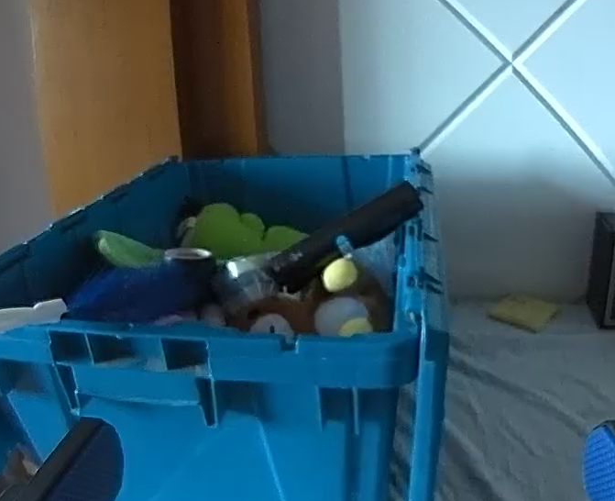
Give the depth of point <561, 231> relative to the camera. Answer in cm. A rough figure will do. 96 cm
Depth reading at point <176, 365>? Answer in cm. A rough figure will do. 37 cm
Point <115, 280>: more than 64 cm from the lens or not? No
